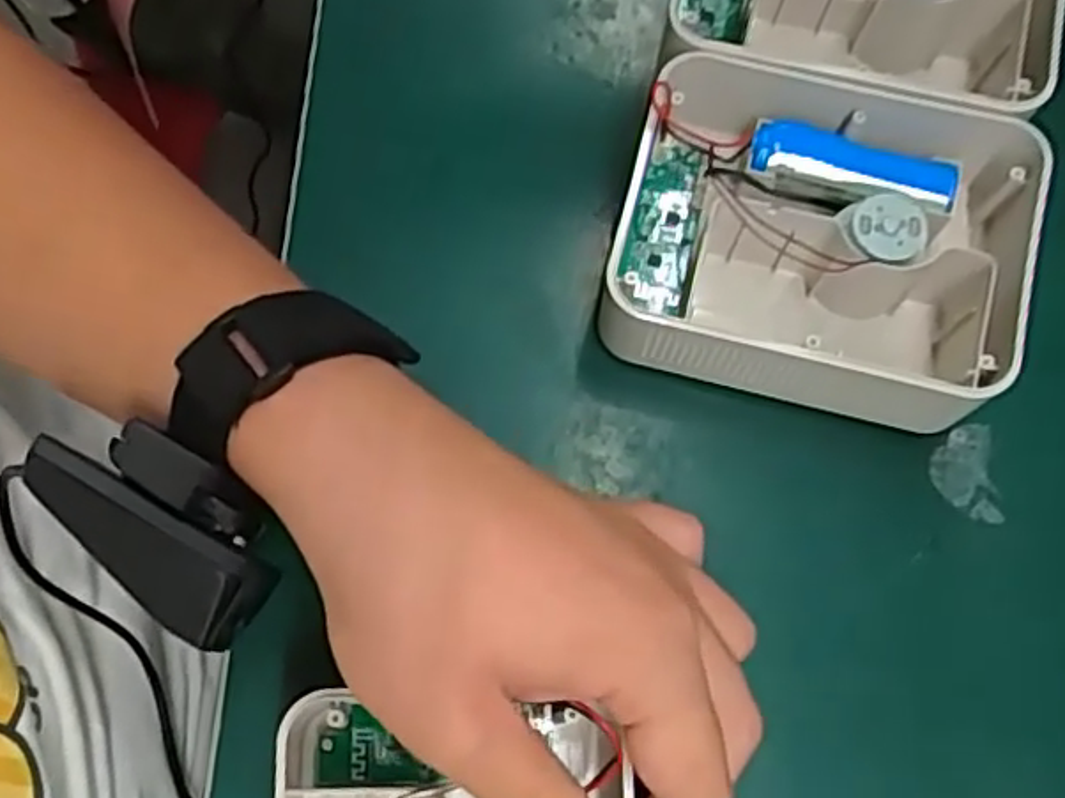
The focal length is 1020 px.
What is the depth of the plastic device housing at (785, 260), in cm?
33.9
